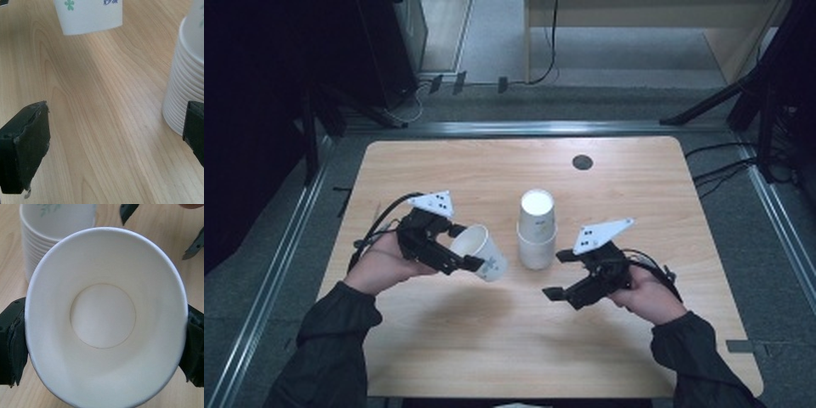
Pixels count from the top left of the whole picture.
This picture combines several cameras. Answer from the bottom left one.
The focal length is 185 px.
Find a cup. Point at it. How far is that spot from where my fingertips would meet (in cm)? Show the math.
Where the fingertips would meet: at (93, 309), depth ≈ 11.2 cm
Cup: at (105, 319), depth ≈ 11.9 cm
Forward = object depth - fingertip depth = 11.9 - 11.2 = 0.7 cm
Right of the fingertips ≈ 0.8 cm
Down from the fingertips ≈ 0.6 cm
Total distance = sqrt(forward^2 + right^2 + down^2) = sqrt(0.7^2 + 0.8^2 + 0.6^2) = 1.2 cm
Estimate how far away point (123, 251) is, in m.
0.09
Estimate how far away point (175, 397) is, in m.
0.22
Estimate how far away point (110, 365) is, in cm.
9.6
